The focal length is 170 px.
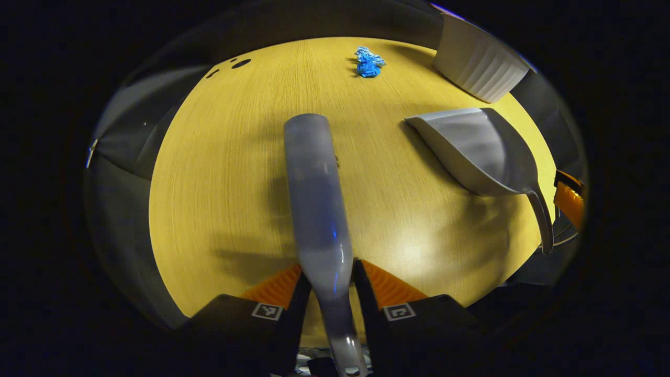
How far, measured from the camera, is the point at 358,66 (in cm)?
19.0

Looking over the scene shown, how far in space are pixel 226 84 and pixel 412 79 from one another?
35.1 centimetres

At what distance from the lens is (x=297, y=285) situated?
100 millimetres

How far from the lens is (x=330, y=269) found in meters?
0.10

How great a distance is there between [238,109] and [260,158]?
0.12 m

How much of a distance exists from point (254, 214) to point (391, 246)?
136 mm

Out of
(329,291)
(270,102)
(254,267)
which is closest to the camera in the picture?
(329,291)

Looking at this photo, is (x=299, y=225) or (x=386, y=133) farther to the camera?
(x=386, y=133)

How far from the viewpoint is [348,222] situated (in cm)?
14.8

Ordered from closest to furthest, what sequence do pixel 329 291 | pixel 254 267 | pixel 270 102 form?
pixel 329 291 → pixel 254 267 → pixel 270 102

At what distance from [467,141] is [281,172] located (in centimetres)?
24.2

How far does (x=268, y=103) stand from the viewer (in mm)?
189

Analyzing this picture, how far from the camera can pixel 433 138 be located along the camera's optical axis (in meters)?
0.15

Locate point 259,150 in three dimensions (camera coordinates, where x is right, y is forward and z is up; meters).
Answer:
(-0.083, 0.170, 0.053)

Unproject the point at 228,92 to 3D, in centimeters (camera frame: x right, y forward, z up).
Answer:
(-19.0, 20.4, 20.2)

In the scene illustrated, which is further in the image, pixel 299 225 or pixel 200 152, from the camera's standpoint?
pixel 200 152

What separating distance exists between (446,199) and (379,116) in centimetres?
13.4

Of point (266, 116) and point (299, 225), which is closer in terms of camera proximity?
point (299, 225)

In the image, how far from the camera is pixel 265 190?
0.16m

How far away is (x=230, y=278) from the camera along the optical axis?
0.13m

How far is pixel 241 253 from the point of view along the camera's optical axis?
0.14 m

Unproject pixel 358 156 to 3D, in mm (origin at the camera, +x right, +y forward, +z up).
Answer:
(25, 165, 41)

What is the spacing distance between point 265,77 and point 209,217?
265 mm
